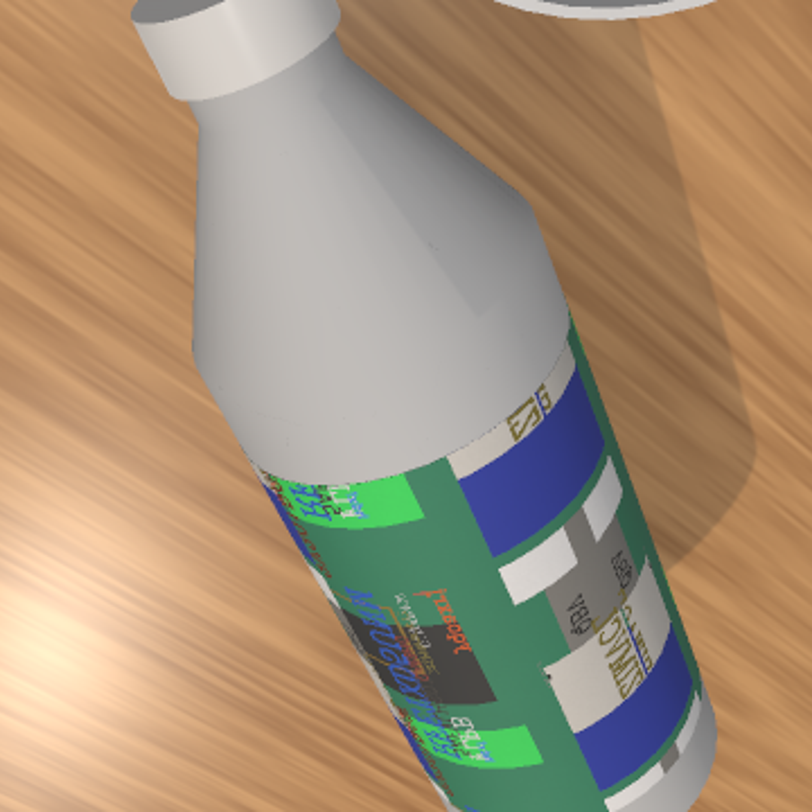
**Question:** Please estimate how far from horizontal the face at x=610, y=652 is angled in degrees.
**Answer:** 30°.

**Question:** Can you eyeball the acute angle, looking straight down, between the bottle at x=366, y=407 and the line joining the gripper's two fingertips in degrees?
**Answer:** 69°.

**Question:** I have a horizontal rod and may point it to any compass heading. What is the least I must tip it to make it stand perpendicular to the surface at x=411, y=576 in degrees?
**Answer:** 71°.

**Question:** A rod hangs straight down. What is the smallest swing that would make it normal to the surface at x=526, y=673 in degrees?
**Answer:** 2°.

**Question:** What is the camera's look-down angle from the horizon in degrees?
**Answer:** 56°.

